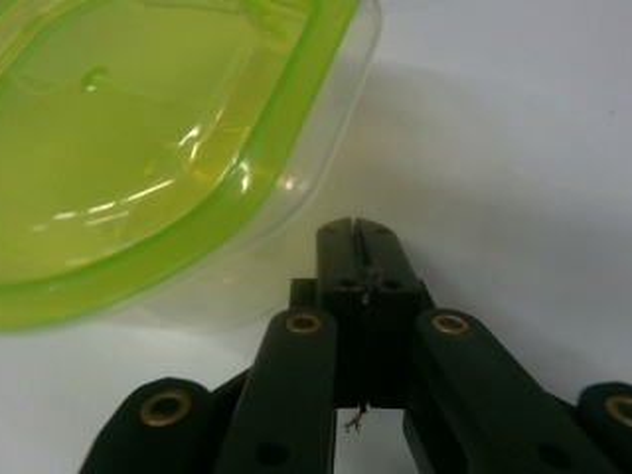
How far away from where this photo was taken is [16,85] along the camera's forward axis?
19.7 centimetres

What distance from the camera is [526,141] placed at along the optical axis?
0.122 metres

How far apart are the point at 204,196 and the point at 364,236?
5.7 centimetres

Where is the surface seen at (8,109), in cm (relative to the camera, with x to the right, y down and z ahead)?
(-13.9, -5.8, 19.1)

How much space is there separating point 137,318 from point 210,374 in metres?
0.030

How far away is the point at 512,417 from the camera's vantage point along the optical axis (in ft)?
0.169

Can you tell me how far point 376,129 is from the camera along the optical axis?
137 millimetres

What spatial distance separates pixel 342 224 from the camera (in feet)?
0.328

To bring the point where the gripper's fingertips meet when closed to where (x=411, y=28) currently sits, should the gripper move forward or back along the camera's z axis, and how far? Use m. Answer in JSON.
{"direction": "forward", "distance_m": 0.042}

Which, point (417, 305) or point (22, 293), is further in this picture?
point (22, 293)

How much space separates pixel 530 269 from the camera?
0.348 ft

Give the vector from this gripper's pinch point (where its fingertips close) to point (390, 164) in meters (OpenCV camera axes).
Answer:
(0.015, -0.028, 0.018)

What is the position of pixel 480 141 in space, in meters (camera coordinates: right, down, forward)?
(0.048, -0.028, 0.126)

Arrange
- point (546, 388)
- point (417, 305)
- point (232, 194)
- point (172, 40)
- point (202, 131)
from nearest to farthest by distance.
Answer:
1. point (417, 305)
2. point (546, 388)
3. point (232, 194)
4. point (202, 131)
5. point (172, 40)

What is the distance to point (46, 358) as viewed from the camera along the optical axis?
0.123 metres

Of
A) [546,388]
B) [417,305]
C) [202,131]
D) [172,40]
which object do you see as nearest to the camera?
[417,305]

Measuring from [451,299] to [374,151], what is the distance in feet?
0.162

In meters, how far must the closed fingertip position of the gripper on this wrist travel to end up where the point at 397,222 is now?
0.021

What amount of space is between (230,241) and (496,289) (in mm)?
69

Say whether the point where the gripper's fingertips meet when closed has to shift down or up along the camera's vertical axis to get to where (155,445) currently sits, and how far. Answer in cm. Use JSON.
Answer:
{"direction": "down", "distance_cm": 1.8}

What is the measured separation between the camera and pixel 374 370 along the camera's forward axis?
7.6 cm

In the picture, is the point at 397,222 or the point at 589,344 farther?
the point at 397,222

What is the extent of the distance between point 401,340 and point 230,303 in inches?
1.93

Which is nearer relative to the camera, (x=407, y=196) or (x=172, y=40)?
(x=407, y=196)

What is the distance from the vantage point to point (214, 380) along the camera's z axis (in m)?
0.097

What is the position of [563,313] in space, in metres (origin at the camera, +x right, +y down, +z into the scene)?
(0.057, 0.018, 0.100)

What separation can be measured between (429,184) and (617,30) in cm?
7.7
